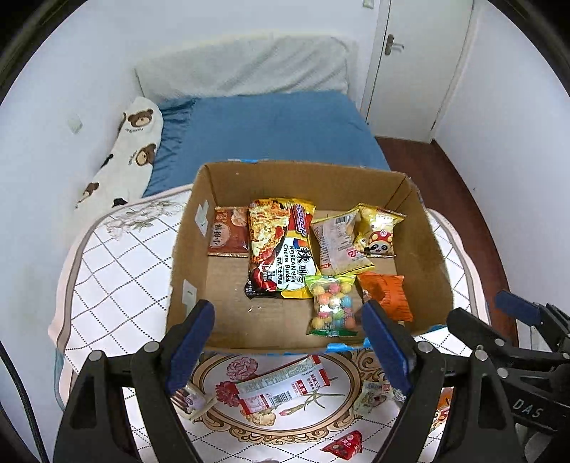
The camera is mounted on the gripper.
Does the noodle packet at [281, 249] lie beyond 60 centimeters of the camera? Return a boolean. Write "n/a" for anything that's not in the picture.
false

From this vantage point, how far off is the spot at pixel [203, 109] in centimetres? Round it. Leave out the unit.
116

From the camera's point of view, is the spot at pixel [258, 109] or the orange bag at [387, 294] farther away? Write "n/a" for anything that's not in the picture.
spot at pixel [258, 109]

Where in the image do you see a blue bed sheet, and how far from the camera (in centimetres)? Write "n/a" for anything that's not in the picture.
[270, 128], 105 centimeters

Give me the depth of the spot at pixel [263, 61]. Measure in centimetres. Round it. Leave out the unit.
109

